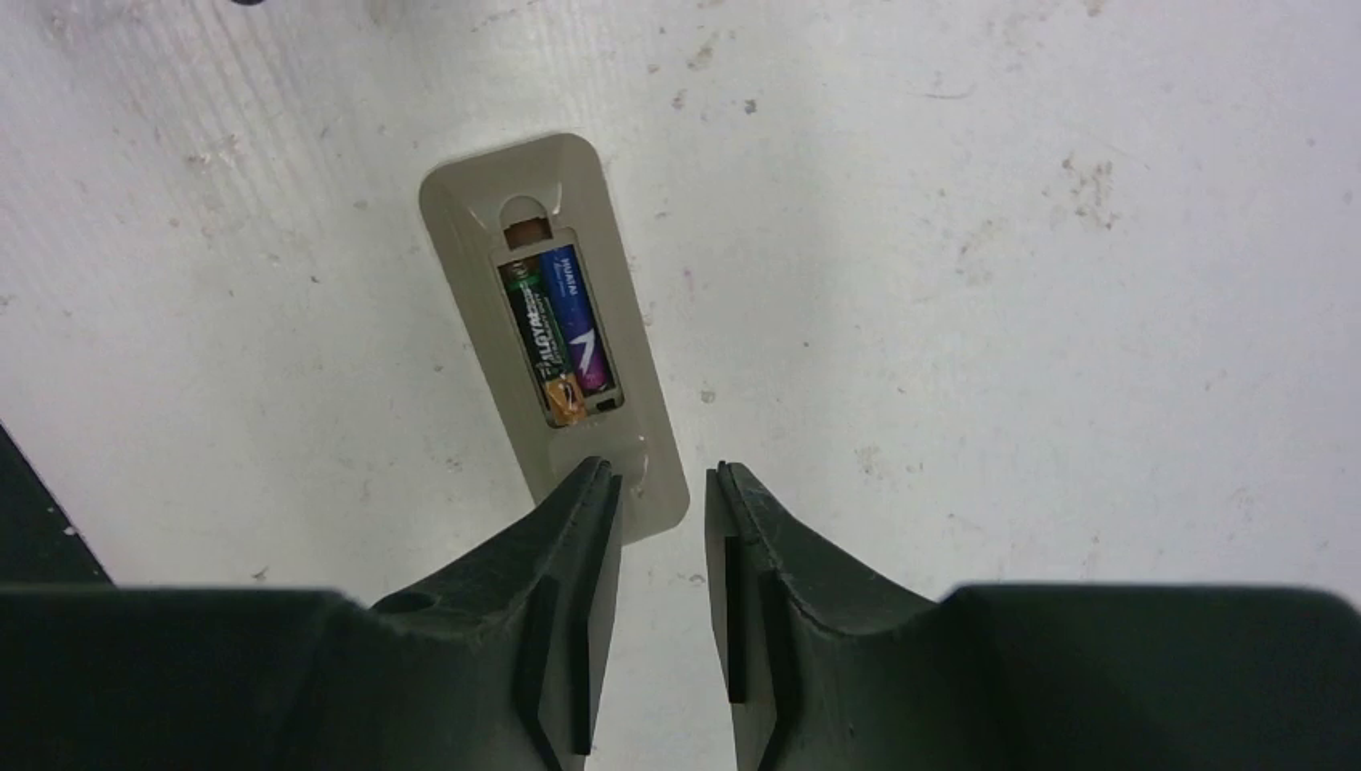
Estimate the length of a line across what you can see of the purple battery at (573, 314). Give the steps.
Real size: about 4.3 cm
Endpoints: (553, 249), (597, 390)
Size in pixels = sqrt((597 - 553)^2 + (390 - 249)^2) = 148 px
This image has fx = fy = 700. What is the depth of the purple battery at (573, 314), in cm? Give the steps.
Distance from the camera = focal length * real size / size in pixels = 700 * 4.3 / 148 = 20.3 cm
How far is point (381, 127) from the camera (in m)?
0.183
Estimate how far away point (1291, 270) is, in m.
0.298
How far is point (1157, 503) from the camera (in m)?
0.334
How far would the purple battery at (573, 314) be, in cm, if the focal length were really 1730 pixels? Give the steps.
Distance from the camera = focal length * real size / size in pixels = 1730 * 4.3 / 148 = 50.3 cm
